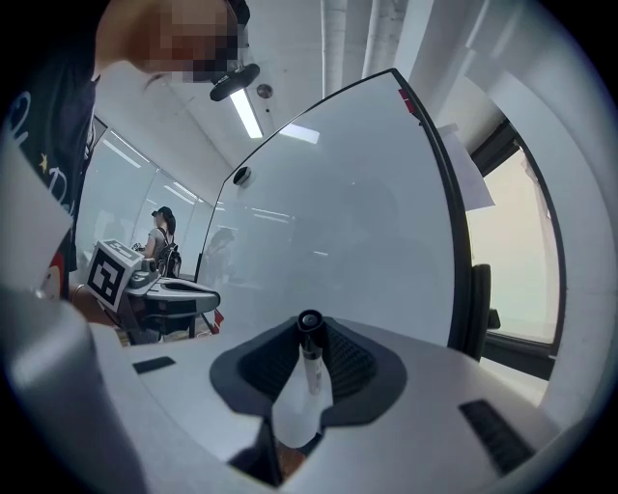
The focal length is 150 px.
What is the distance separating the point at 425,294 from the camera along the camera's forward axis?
13.9cm

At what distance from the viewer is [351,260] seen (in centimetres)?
21.3

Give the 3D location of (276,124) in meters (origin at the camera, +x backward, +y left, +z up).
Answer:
(-2.051, 0.599, 2.098)

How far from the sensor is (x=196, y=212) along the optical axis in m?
2.674

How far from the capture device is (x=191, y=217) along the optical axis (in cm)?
256.2

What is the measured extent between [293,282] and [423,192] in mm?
265

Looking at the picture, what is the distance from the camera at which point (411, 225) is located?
16.8 cm

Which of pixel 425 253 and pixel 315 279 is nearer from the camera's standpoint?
pixel 425 253

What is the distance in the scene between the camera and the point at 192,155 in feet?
7.013

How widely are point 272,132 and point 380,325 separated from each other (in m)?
3.099

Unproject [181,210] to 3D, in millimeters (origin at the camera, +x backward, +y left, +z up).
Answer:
(-2279, 2590, 701)

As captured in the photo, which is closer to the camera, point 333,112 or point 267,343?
point 267,343

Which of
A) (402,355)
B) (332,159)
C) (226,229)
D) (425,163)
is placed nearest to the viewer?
(402,355)

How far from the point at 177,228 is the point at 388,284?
11.434 ft

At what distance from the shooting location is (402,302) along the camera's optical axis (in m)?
0.155

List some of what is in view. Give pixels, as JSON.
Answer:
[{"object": "marker", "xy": [312, 381]}]

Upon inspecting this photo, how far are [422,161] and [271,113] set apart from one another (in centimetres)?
273.5

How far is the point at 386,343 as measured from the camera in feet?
0.487
